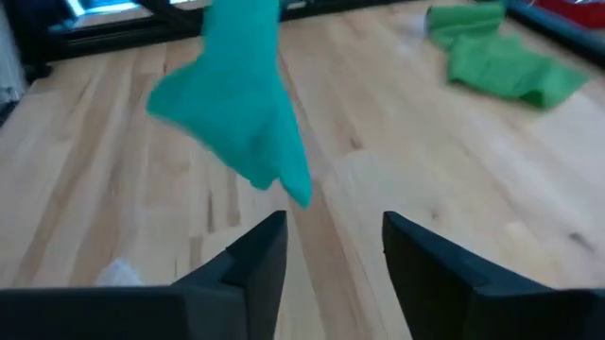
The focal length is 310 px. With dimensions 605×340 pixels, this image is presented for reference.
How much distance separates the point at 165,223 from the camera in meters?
0.259

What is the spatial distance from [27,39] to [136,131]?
28.0cm

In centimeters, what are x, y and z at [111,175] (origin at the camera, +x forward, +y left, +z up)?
(30.2, 19.6, -0.4)

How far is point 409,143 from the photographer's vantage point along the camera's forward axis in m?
0.306

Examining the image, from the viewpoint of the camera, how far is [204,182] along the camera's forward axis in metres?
0.287

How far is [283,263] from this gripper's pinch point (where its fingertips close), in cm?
2.5

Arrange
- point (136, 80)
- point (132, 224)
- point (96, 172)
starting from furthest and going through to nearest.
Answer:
point (136, 80) > point (96, 172) > point (132, 224)

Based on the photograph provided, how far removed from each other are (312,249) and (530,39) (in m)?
0.441

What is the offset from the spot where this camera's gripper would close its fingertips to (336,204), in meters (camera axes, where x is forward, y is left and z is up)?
(0.153, -0.013, -0.010)

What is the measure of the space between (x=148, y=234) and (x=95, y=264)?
1.70 inches

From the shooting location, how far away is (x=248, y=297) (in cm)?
6.1

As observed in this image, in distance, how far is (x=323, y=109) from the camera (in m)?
0.352

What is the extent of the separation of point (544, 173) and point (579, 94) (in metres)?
0.146

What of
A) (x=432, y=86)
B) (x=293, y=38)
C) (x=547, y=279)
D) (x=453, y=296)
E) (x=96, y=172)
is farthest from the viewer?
(x=293, y=38)

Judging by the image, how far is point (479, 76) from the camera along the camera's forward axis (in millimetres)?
365

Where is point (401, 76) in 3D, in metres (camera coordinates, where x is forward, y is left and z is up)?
(0.387, -0.118, 0.119)

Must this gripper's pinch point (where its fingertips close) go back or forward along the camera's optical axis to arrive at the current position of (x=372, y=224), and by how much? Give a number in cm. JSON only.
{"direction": "forward", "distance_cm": 13.7}

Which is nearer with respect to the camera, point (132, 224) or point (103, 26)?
point (132, 224)

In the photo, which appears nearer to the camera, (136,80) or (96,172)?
(96,172)

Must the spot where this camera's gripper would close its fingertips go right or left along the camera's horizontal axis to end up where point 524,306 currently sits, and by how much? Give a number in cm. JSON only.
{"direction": "right", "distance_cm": 2.2}

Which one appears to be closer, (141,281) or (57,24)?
(141,281)

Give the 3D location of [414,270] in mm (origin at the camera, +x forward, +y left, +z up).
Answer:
(80, -28, -26)

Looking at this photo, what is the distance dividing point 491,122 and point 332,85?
7.21 inches

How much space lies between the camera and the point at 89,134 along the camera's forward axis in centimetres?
34.8

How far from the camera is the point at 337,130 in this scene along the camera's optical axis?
325 millimetres

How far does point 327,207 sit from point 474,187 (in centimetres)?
12.9

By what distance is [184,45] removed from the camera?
1.593 ft
